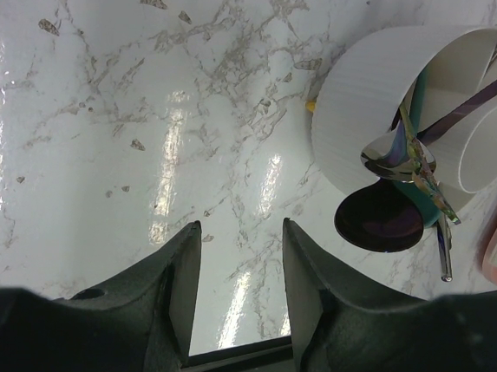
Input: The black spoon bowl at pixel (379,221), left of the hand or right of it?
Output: right
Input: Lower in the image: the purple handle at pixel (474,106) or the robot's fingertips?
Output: the robot's fingertips
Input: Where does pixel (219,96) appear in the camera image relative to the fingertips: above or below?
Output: above
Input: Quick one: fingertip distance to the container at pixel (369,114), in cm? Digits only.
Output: 12.3
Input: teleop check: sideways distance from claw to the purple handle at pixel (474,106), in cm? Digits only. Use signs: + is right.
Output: 12.3
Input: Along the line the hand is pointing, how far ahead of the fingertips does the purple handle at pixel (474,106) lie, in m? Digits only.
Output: 0.065
